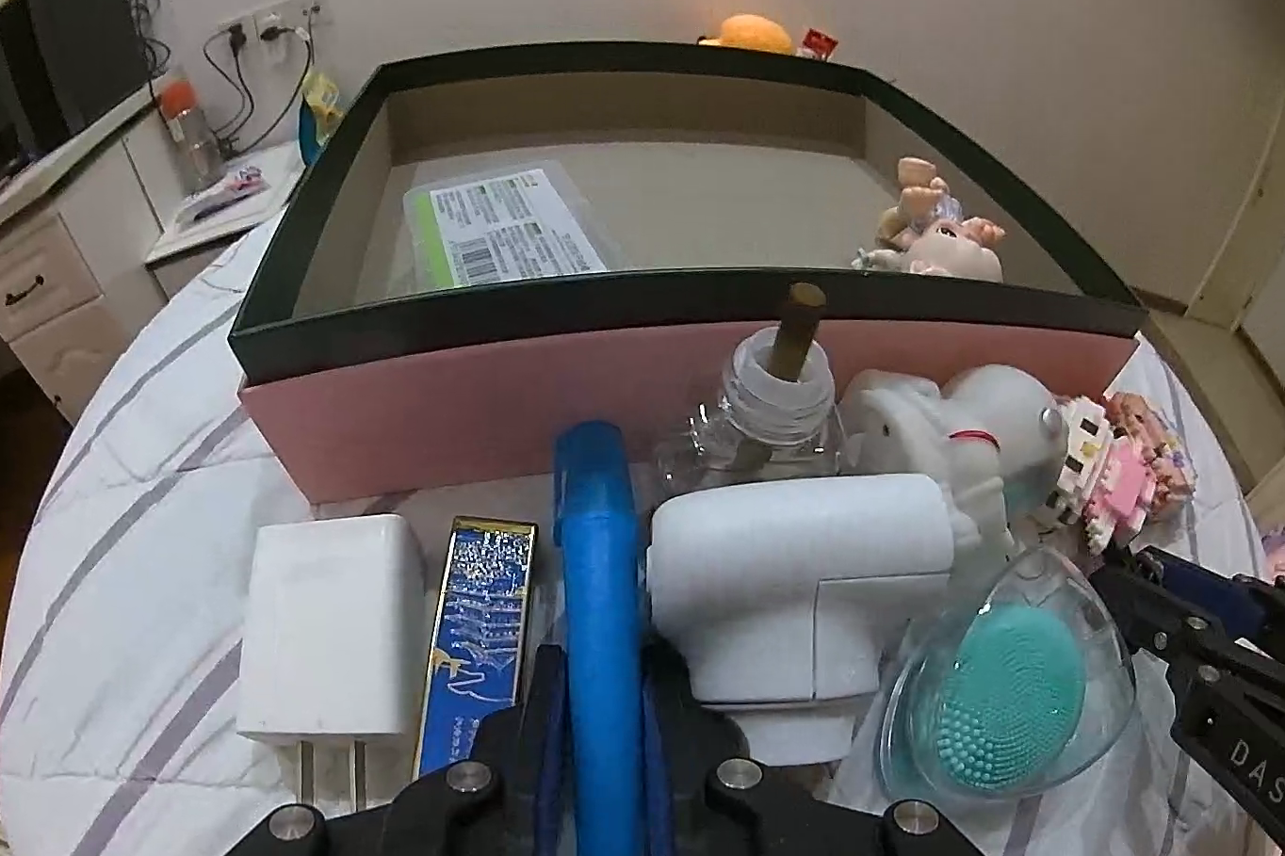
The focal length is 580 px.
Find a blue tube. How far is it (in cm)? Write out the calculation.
Position in the image: (595, 533)
Endpoints: (567, 660), (638, 656)
Size in the image = √((638 − 567)² + (660 − 656)²) = 71 px
Physical size ≈ 1.3 cm
Depth = focal length × physical size ÷ size in the image = 580 × 1.3 ÷ 71 = 10.6 cm
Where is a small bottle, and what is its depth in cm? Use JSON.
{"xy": [773, 418], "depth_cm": 10.8}
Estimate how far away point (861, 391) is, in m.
0.126
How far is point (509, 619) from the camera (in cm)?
11.7
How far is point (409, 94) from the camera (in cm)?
23.2
